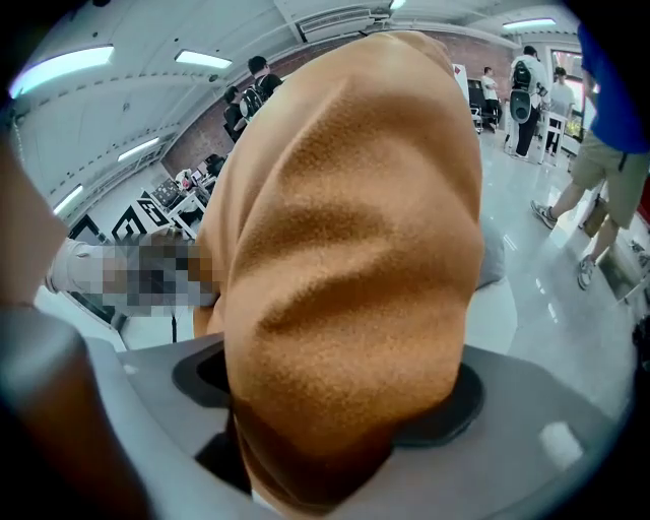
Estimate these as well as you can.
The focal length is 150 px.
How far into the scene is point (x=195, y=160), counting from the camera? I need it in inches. It's about 141.8 inches away.
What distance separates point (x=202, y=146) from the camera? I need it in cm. Looks like 332.4 centimetres.
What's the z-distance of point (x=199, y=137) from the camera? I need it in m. About 3.121 metres from the camera.
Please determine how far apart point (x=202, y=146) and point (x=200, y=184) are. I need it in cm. ~227.9 centimetres
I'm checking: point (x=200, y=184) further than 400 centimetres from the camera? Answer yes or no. no
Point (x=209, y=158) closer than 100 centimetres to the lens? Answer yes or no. no
